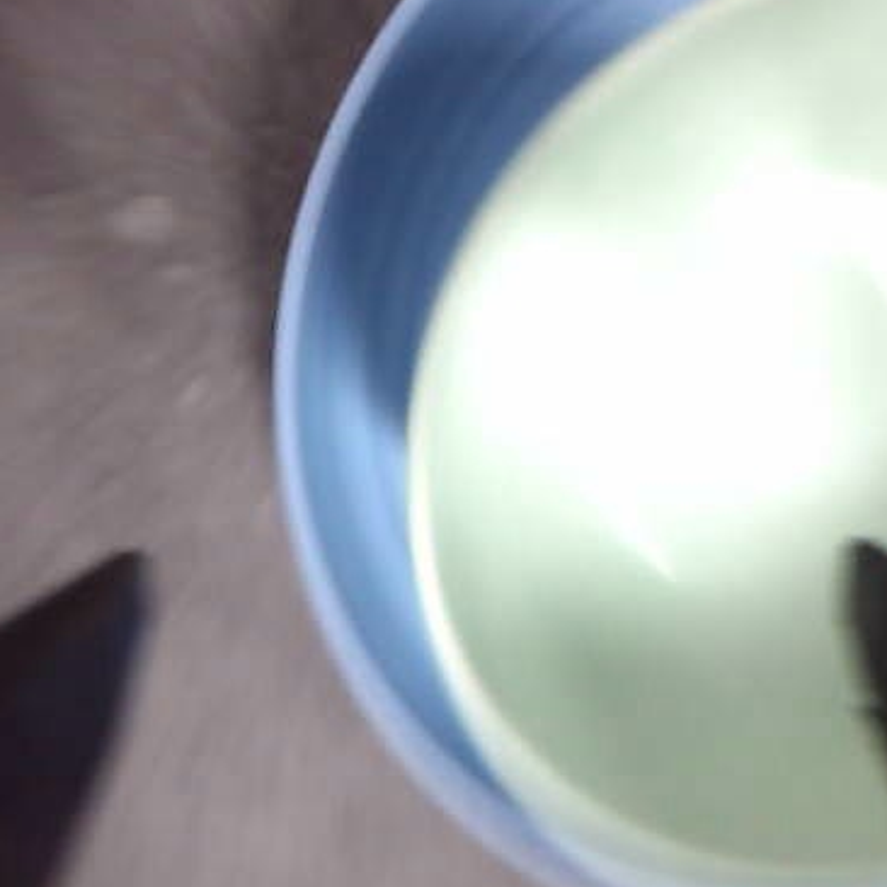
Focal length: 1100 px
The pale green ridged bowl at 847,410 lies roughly 9.9 centimeters from the fingertips.
